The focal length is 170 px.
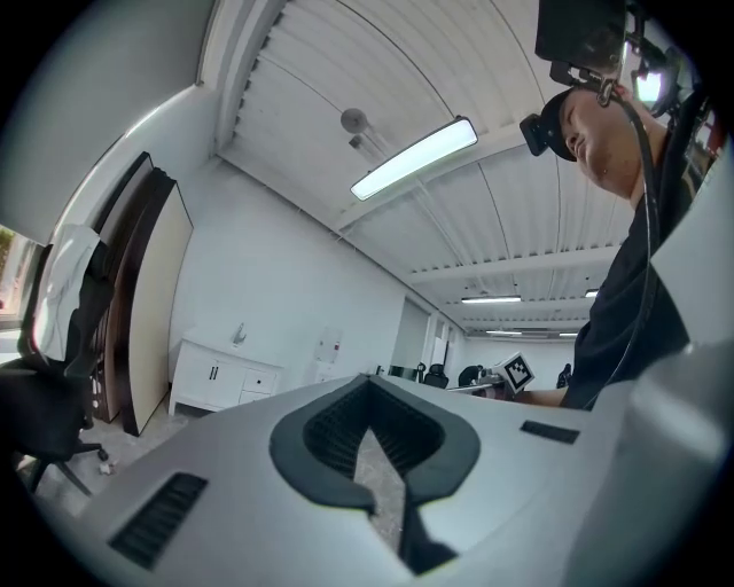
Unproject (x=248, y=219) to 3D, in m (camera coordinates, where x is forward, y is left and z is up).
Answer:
(1.833, 1.496, 0.955)

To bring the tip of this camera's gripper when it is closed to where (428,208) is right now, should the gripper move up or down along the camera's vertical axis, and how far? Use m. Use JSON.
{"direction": "up", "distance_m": 1.113}

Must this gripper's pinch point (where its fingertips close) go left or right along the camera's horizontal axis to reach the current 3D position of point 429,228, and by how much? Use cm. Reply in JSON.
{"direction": "right", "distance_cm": 87.3}

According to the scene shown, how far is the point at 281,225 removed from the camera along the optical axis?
83.76 inches

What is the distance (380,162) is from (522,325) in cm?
548.6

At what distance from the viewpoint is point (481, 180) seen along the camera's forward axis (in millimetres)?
1335

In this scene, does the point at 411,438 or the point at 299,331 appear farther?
the point at 299,331

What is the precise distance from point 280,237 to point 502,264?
10.876 feet

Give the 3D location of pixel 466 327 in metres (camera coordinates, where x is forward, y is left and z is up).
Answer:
(4.783, -3.047, -1.000)

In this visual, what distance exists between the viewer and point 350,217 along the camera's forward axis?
2.22 metres

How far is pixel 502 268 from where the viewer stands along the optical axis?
2.26m

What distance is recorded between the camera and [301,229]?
2.32 meters

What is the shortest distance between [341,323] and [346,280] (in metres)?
0.72

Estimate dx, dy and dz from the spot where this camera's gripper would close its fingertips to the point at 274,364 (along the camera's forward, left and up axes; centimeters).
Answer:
(144.4, 93.5, -65.0)

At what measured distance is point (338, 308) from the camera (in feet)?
8.84

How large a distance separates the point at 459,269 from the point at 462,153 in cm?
209.1

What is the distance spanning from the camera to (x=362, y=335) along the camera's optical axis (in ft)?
9.81

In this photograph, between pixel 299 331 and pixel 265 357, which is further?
pixel 299 331

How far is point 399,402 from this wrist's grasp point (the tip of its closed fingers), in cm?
2.7

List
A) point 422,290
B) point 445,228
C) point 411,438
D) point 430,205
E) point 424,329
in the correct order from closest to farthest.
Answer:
point 411,438 → point 430,205 → point 445,228 → point 422,290 → point 424,329

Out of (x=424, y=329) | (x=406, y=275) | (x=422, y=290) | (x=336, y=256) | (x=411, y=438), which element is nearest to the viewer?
(x=411, y=438)

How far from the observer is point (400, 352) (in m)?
3.97

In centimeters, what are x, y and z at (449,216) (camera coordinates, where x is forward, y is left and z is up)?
(190.9, -102.5, 97.8)

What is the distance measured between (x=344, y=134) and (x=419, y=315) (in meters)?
4.25

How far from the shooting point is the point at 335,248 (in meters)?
2.70

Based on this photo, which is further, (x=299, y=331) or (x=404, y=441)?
(x=299, y=331)

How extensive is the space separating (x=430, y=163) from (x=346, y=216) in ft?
4.74
